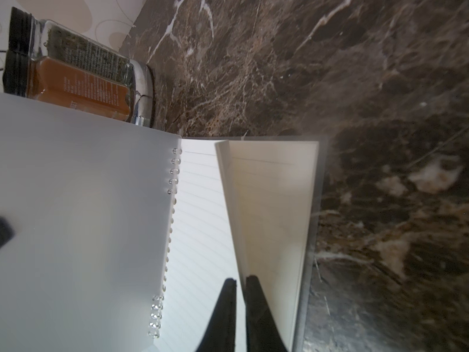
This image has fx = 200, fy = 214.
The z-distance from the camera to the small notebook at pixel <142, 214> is 7.0 inches.
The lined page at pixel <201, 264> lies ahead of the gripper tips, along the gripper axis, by 2.2 inches.
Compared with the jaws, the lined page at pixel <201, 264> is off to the left.
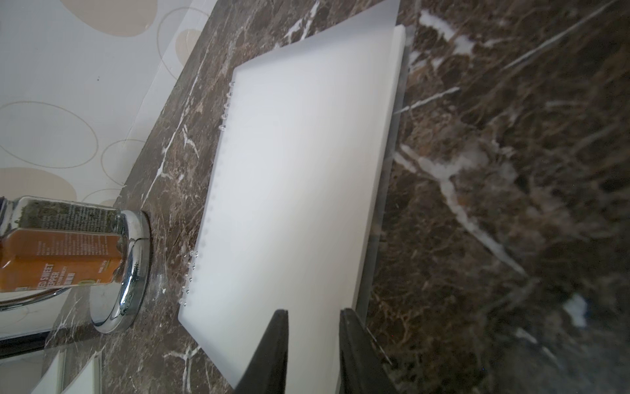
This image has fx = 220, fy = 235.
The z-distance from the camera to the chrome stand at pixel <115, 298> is 10.0 inches.
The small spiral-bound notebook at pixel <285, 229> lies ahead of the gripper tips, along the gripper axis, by 2.5 inches.
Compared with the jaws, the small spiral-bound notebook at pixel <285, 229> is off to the left.
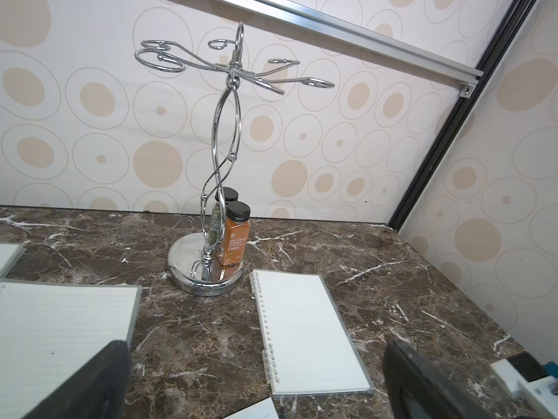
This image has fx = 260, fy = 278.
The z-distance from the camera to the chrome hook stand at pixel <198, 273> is 17.4 inches.
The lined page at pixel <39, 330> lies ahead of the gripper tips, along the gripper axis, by 6.4 inches.
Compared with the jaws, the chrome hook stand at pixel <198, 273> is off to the left.
